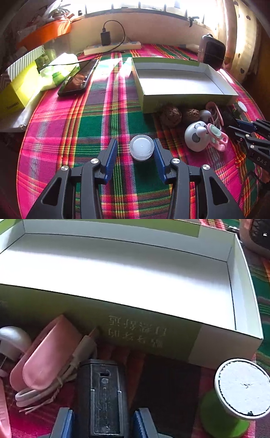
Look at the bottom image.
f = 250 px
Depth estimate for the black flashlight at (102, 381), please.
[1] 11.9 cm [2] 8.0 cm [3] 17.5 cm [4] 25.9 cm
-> 1
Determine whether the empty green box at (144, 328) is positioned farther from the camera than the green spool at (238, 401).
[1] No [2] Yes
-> 2
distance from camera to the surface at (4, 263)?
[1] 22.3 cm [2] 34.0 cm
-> 1
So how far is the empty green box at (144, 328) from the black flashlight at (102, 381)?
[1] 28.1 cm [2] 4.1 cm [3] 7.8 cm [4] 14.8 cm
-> 2
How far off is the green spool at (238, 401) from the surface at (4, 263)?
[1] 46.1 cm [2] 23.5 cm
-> 2
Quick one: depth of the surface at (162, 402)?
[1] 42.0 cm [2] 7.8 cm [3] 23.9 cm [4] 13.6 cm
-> 4
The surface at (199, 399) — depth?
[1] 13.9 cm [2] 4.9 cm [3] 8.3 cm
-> 1
